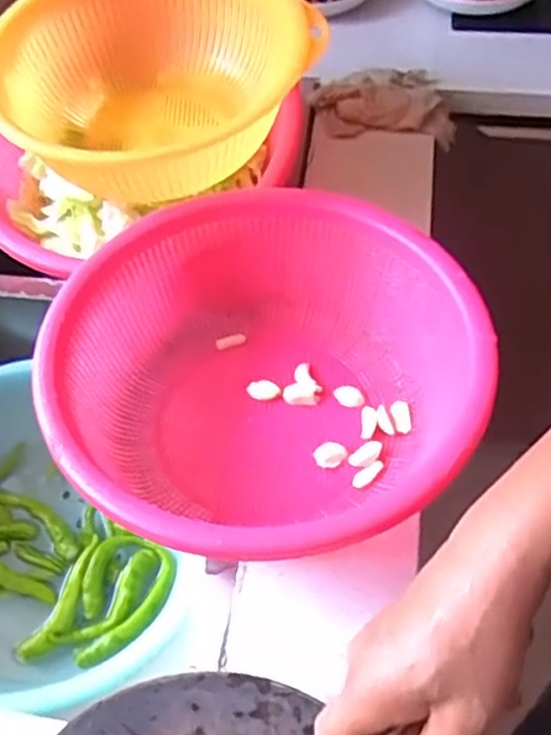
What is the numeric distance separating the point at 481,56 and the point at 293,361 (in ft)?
1.803

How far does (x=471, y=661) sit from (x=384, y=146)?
648 mm

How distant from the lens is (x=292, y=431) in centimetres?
60.8

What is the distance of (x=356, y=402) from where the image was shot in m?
0.620

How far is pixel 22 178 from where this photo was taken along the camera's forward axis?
745mm

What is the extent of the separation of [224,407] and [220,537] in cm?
20.8

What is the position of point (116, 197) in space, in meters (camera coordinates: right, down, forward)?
(-0.136, -0.144, 0.647)

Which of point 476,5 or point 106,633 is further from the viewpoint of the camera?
point 476,5

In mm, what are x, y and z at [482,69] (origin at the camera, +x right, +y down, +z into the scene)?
(258, -371, 997)

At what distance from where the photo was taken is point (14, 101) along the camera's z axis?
2.211 ft

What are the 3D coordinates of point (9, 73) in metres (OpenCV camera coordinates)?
(-0.235, -0.257, 0.672)

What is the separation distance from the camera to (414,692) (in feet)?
1.026

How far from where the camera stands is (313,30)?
656 mm

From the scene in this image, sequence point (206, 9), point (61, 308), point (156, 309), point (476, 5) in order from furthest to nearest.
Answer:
point (476, 5)
point (206, 9)
point (156, 309)
point (61, 308)

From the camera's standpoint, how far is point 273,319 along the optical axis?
2.207 feet

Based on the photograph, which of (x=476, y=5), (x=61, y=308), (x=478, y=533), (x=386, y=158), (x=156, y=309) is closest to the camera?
(x=478, y=533)

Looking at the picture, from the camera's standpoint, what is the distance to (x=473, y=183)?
1.008m

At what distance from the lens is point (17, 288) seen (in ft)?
2.347

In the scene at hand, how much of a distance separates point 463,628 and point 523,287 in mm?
850

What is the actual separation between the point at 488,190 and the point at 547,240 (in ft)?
0.357

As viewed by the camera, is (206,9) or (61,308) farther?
(206,9)

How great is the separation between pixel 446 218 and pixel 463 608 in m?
0.806

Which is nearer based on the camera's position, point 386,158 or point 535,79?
point 386,158
